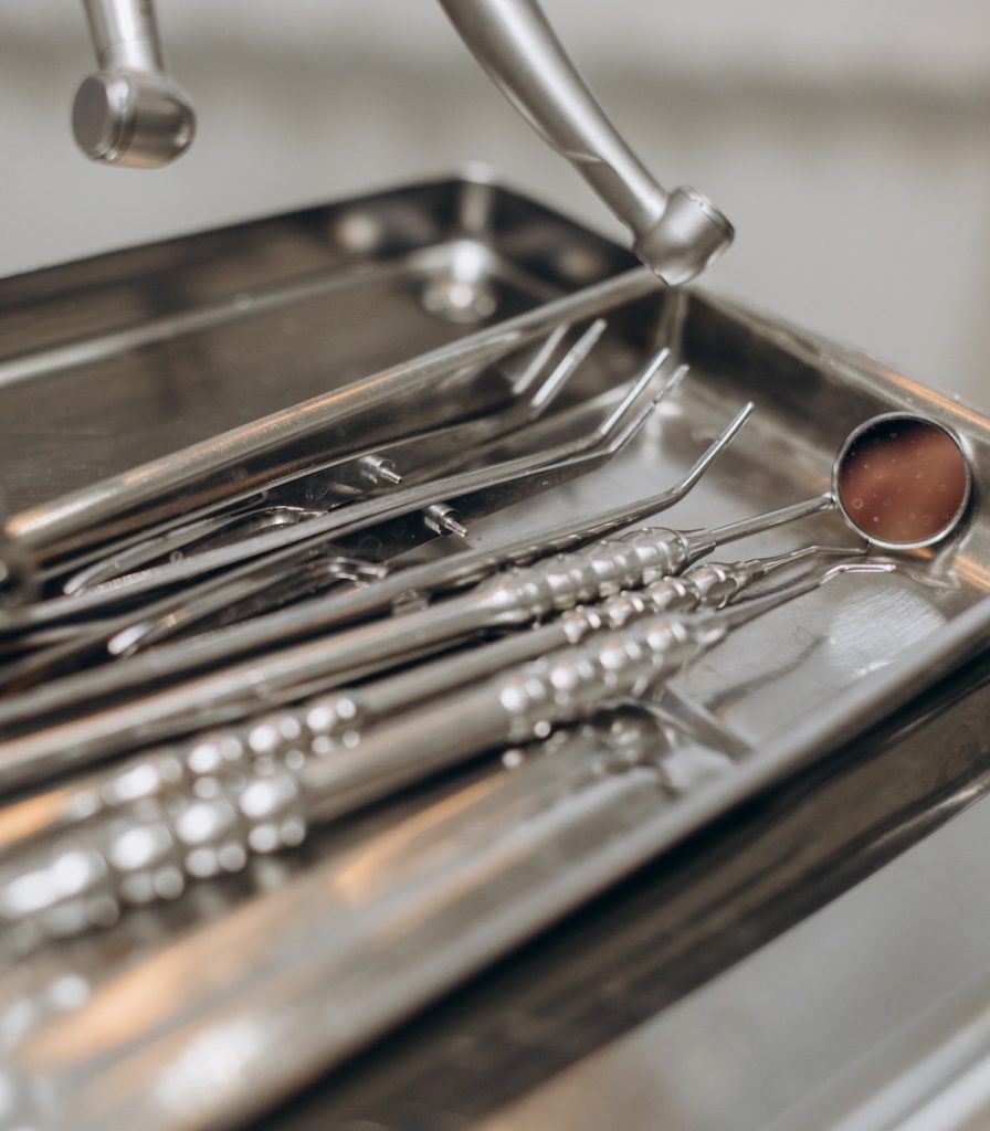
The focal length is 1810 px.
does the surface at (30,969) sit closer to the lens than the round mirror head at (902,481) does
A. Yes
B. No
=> A
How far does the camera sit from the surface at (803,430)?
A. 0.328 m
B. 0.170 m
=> A
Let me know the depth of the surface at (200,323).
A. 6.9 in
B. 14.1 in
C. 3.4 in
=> B
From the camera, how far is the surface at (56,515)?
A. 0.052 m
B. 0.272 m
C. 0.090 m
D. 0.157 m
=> B
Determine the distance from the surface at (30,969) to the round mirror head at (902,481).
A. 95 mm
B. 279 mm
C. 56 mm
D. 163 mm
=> D
